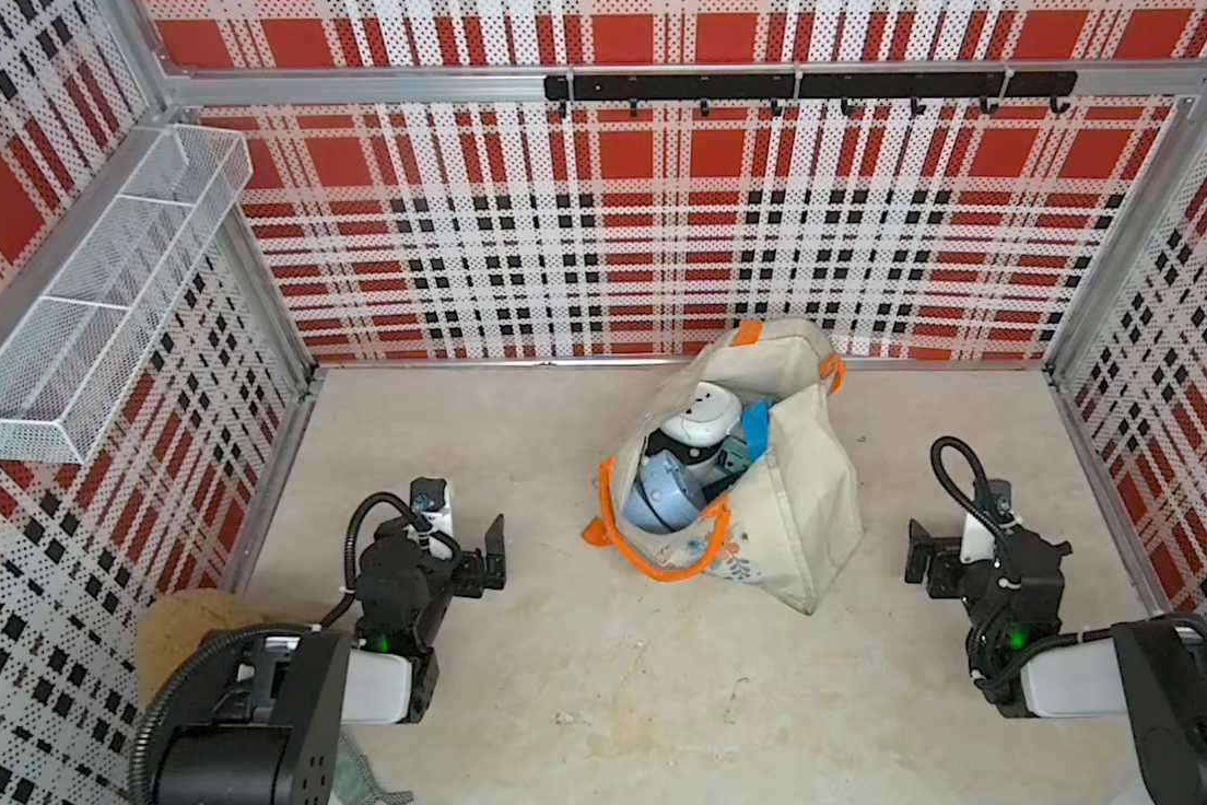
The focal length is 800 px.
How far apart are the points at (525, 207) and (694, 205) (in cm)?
22.7
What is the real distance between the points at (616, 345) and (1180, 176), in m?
0.779
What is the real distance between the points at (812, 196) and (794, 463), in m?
0.382
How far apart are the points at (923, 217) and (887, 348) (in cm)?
23.9
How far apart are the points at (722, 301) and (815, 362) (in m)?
0.272
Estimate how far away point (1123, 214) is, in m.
1.059
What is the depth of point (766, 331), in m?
0.992
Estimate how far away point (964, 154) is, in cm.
101.3
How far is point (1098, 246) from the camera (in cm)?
110.9
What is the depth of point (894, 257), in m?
1.147
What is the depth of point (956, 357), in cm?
126.6
